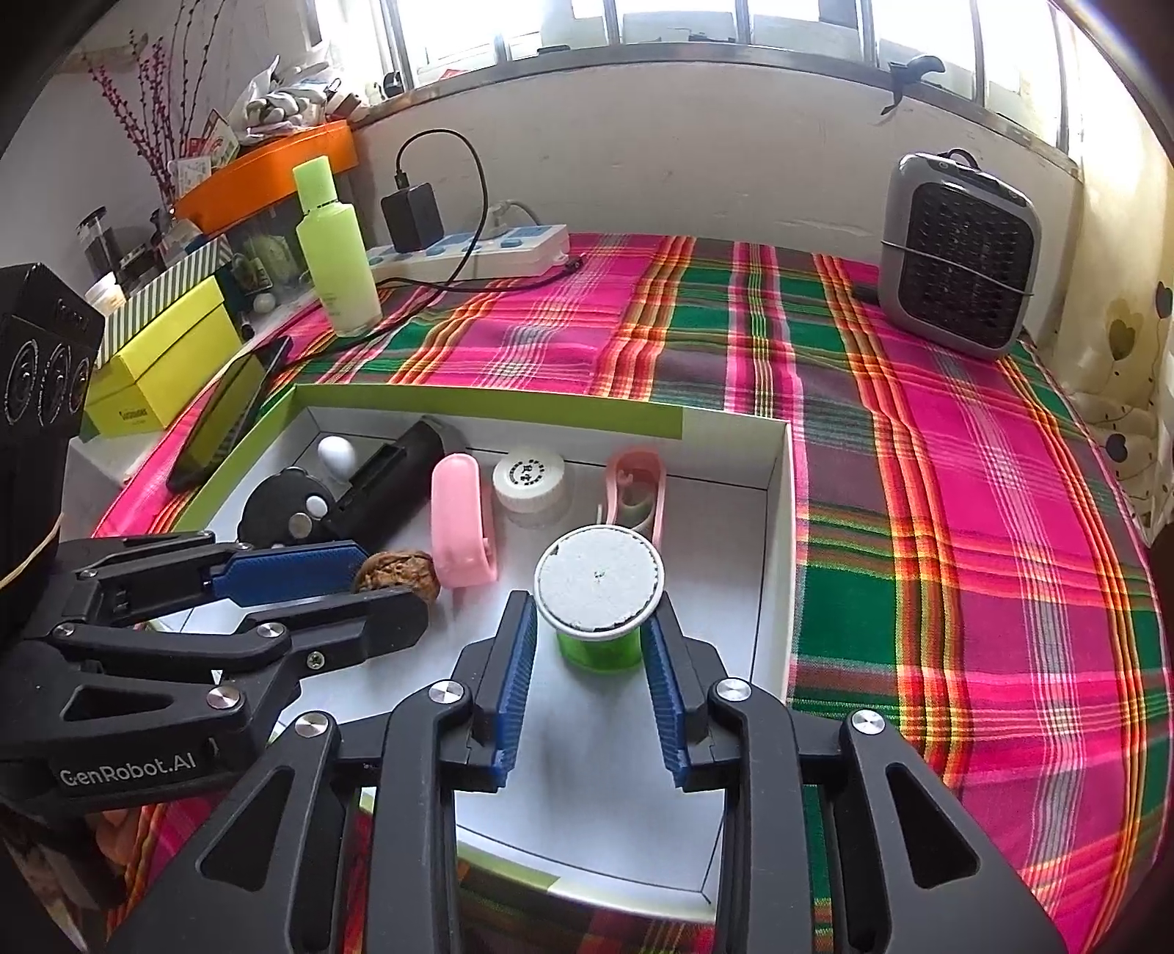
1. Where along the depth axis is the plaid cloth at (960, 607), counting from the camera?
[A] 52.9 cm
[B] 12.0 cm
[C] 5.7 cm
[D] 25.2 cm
B
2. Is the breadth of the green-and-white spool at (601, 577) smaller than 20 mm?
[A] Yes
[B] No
B
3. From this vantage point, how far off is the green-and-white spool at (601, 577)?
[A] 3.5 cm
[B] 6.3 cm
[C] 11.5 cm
C
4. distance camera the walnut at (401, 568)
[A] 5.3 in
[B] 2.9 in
A
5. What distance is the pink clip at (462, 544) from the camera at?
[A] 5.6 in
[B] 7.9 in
A
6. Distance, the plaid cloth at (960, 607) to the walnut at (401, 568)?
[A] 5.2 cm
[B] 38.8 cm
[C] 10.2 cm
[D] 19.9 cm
D
